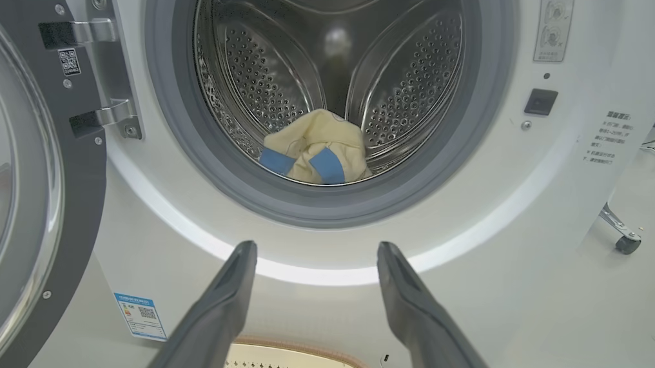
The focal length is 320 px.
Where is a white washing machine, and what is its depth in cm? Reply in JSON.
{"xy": [99, 95], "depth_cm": 28.8}
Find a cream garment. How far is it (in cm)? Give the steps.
Location: (320, 132)
Edges: (260, 161), (362, 139)
Apparent span = √((362 - 260)² + (161 - 139)²) = 104 px
Real span ≈ 14.6 cm
Distance = focal length × real span / apparent span = 320 × 14.6 / 104 = 44.9 cm
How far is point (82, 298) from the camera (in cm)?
63.4
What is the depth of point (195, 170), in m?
0.365
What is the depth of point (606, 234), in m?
0.947
